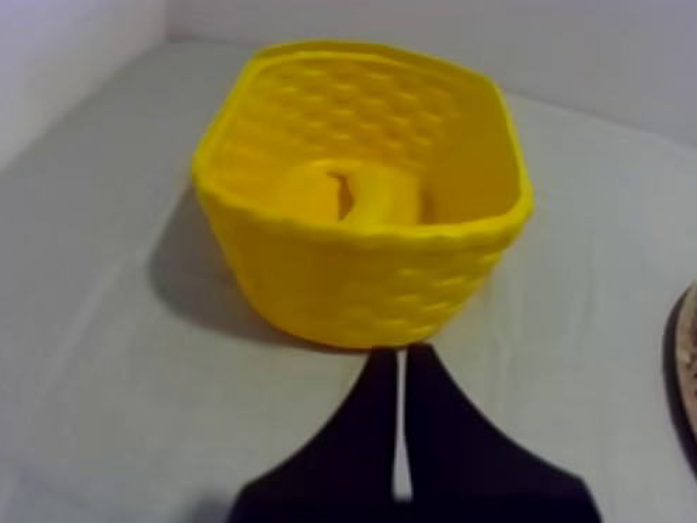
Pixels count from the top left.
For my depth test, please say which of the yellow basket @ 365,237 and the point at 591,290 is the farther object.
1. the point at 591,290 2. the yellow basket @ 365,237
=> 1
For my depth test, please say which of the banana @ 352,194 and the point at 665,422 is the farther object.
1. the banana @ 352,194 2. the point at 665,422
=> 1
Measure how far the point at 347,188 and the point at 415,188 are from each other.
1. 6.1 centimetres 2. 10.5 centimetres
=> 1
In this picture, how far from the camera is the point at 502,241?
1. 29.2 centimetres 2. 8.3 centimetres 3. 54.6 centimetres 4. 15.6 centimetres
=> 1
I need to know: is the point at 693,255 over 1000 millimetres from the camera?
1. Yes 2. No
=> 2
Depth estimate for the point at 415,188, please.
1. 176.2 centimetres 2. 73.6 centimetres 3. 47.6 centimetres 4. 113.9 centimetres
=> 3
